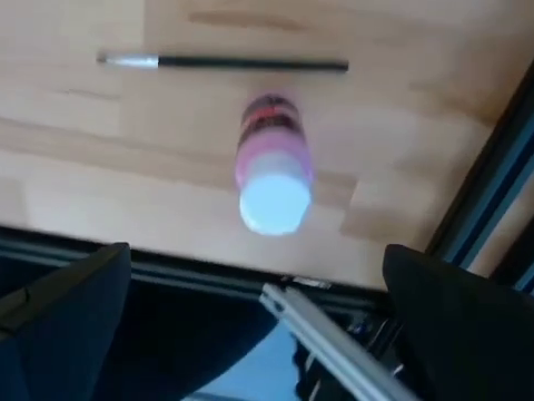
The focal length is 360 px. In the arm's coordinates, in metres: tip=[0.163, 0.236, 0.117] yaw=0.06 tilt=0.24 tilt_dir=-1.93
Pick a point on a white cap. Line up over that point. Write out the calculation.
White cap: pixel (275, 198)
Going straight down, the gripper lands at: (264, 205)
Offset right in the image ~ 0.003 m
Offset up in the image ~ 0.003 m
Image right, in the arm's axes = (cos(yaw), sin(yaw)) = (cos(0.06), sin(0.06)) = (0.998, 0.060)
Image up, in the arm's axes = (-sin(yaw), cos(yaw)) = (-0.060, 0.998)
Move = offset right * image right + offset up * image up = 0.003 * (0.998, 0.060) + 0.003 * (-0.060, 0.998) = (0.003, 0.003) m
Target = tip + move = (0.163, 0.236) + (0.003, 0.003) = (0.166, 0.239) m
Length of the move = sqrt(0.003**2 + 0.003**2) = 0.004 m
Lined up before the move (within 0.02 m)? 0.004 < 0.02, so yes
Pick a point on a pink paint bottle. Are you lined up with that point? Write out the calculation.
Pink paint bottle: pixel (275, 170)
Going straight down, the gripper lands at: (264, 205)
Offset right in the image ~ 0.003 m
Offset up in the image ~ 0.012 m
Image right, in the arm's axes = (cos(yaw), sin(yaw)) = (cos(0.06), sin(0.06)) = (0.998, 0.060)
Image up, in the arm's axes = (-sin(yaw), cos(yaw)) = (-0.060, 0.998)
Move = offset right * image right + offset up * image up = 0.003 * (0.998, 0.060) + 0.012 * (-0.060, 0.998) = (0.002, 0.012) m
Target = tip + move = (0.163, 0.236) + (0.002, 0.012) = (0.165, 0.248) m
Length of the move = sqrt(0.002**2 + 0.012**2) = 0.012 m
Lined up (within 0.02 m)? 0.012 < 0.02, so yes
